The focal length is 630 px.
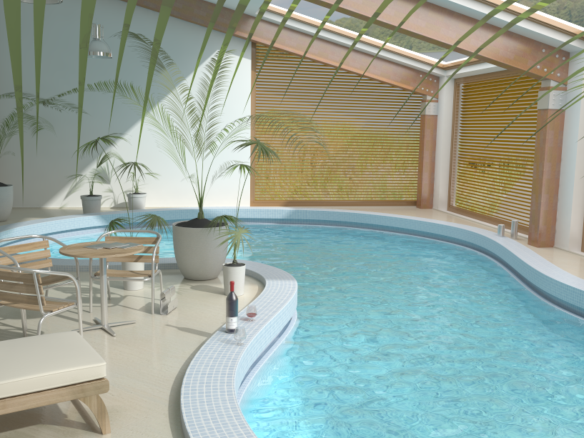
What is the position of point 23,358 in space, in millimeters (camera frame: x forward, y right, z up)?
(3696, -1538, -800)

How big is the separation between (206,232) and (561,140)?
5.97 metres

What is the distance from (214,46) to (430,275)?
7523 mm

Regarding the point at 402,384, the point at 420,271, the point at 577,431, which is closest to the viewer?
the point at 577,431

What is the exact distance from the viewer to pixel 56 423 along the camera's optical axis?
3.86 metres

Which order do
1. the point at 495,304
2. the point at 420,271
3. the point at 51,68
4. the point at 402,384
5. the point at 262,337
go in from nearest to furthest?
the point at 402,384
the point at 262,337
the point at 495,304
the point at 420,271
the point at 51,68

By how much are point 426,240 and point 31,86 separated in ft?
28.2

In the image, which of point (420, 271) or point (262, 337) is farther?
point (420, 271)

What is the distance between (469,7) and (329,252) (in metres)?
4.40

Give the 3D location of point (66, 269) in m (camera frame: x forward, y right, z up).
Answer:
(7.85, -2.75, -0.61)

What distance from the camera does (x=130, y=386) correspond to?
4413 mm

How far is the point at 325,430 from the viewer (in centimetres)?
433

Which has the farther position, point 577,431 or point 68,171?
point 68,171

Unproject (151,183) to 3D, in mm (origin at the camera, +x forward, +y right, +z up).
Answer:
(13987, -3048, 777)

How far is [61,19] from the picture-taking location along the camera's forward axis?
1321 cm

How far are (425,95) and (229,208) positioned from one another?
5261mm

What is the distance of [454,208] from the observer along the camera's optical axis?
14.3m

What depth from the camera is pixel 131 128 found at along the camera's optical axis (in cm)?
1375

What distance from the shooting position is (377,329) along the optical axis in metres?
6.54

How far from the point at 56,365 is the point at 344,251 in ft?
24.6

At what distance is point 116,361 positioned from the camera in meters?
4.88

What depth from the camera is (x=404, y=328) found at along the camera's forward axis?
660 cm
